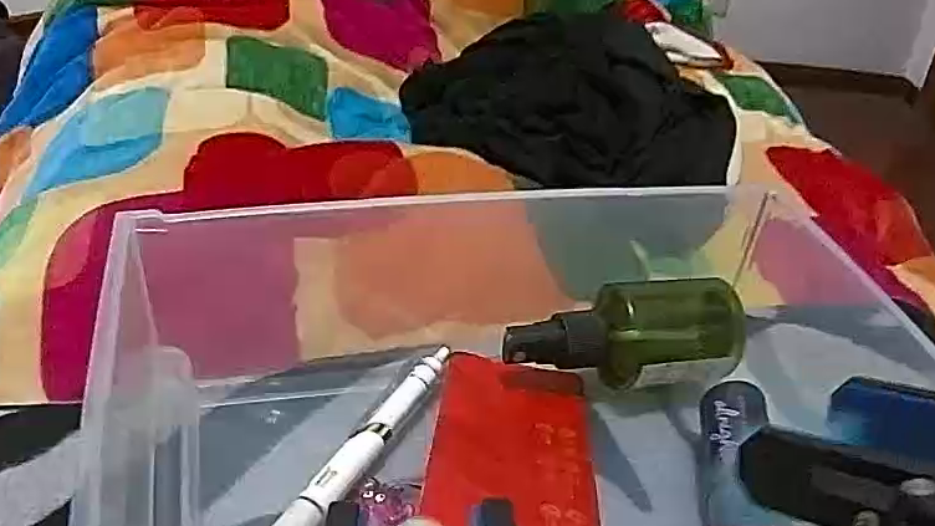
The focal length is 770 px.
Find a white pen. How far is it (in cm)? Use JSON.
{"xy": [351, 464], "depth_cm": 24.3}
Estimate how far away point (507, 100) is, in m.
0.647
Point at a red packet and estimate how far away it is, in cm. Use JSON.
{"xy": [510, 435], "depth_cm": 25.8}
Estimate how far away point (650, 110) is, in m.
0.696
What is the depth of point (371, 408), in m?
0.276
